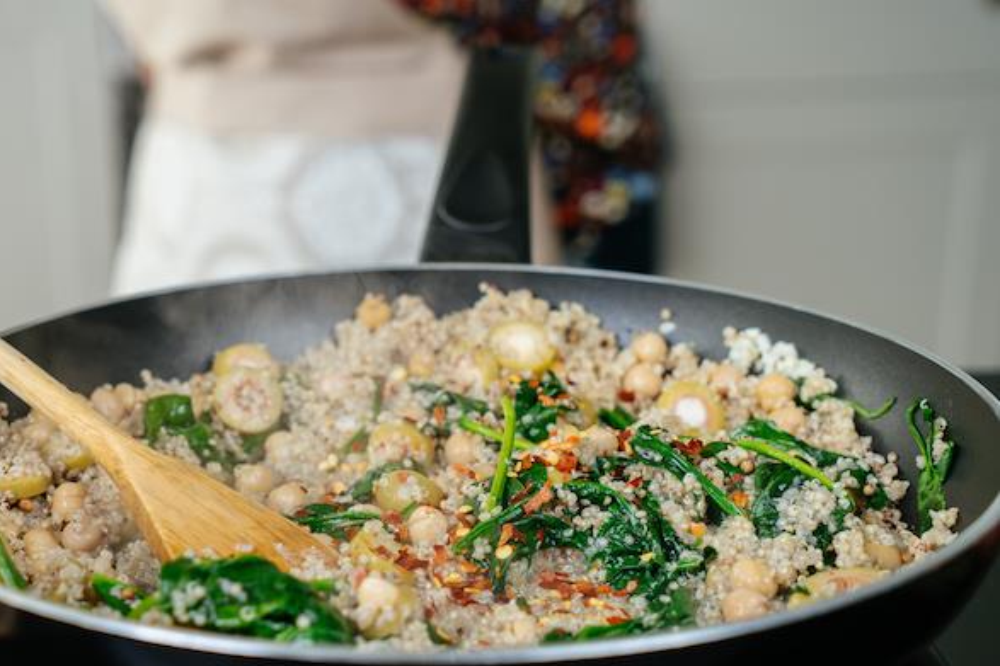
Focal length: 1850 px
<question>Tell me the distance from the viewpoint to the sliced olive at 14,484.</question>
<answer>The depth is 19.0 in.</answer>
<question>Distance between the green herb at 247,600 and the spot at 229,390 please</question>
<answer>~5.7 in</answer>
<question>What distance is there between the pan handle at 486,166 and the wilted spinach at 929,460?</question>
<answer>Roughly 6.8 in.</answer>
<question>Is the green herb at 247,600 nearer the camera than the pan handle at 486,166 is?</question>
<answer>Yes</answer>
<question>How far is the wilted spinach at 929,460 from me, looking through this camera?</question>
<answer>Depth: 18.8 in.</answer>
